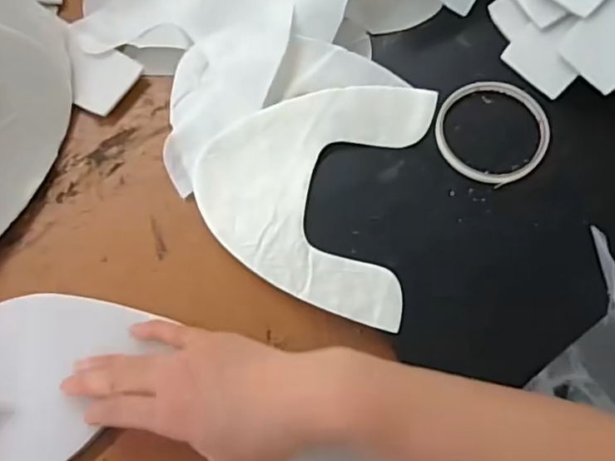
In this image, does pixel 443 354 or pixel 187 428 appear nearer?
pixel 187 428

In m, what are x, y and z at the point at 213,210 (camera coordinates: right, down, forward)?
(-0.072, -0.015, 0.437)

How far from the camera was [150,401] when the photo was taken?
342mm

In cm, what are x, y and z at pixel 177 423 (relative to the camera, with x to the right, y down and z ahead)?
(-7.5, 11.2, 33.2)

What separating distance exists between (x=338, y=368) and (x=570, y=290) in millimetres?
184

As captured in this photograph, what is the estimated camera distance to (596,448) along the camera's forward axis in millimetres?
313

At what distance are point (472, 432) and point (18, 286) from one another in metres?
0.332

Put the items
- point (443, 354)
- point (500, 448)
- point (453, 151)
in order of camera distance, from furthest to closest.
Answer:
point (453, 151)
point (443, 354)
point (500, 448)

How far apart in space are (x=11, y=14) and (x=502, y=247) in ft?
1.351

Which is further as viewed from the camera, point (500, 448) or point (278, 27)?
point (278, 27)

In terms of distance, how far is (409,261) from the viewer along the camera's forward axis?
41.2 cm

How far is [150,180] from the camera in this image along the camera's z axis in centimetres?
45.6

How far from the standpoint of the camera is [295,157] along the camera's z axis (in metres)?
0.435

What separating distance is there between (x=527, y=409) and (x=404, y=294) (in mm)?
113

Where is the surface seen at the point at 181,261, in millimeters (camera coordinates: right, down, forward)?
(-95, 24, 435)

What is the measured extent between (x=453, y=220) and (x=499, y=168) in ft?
0.184

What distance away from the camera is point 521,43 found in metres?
0.468

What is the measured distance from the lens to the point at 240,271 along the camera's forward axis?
42.6 centimetres

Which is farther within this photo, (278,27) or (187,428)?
(278,27)

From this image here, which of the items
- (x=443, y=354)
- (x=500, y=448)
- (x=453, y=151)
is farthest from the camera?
(x=453, y=151)

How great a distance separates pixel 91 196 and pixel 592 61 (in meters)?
0.398

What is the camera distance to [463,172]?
0.438 meters

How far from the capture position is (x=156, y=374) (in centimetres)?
35.6
